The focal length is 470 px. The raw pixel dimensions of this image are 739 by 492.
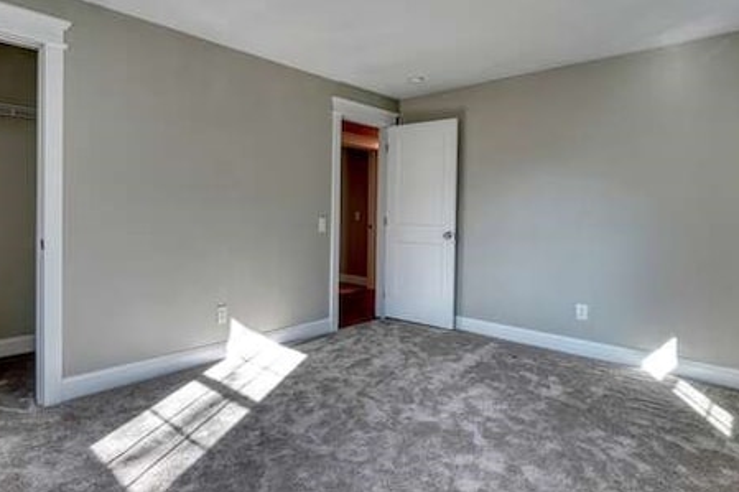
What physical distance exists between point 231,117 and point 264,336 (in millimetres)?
1747

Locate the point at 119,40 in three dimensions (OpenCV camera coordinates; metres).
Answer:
(-1.55, -1.27, 2.67)

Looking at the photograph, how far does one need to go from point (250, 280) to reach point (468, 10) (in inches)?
95.3

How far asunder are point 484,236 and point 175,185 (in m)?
2.76

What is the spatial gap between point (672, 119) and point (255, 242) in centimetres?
317

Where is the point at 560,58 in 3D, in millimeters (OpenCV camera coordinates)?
(1457, -1461, 3701)

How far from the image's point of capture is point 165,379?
3.00m

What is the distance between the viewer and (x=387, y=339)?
164 inches

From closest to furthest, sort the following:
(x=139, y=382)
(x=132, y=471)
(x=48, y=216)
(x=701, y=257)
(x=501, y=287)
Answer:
1. (x=132, y=471)
2. (x=48, y=216)
3. (x=139, y=382)
4. (x=701, y=257)
5. (x=501, y=287)

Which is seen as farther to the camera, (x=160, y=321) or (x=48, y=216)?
(x=160, y=321)

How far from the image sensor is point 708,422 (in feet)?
9.23

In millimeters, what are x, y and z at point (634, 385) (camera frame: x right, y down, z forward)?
(1716, 907, 3319)

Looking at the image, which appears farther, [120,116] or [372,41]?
[372,41]

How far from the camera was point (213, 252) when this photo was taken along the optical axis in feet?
10.9

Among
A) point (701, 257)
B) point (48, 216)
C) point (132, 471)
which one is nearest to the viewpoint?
point (132, 471)

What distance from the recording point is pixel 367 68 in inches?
152

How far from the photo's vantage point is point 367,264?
7222mm

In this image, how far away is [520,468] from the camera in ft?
7.30

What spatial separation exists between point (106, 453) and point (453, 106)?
3950 mm

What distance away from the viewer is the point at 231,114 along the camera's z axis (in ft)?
11.0

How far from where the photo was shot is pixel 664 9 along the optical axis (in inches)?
112

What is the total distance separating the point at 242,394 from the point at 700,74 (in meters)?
3.71
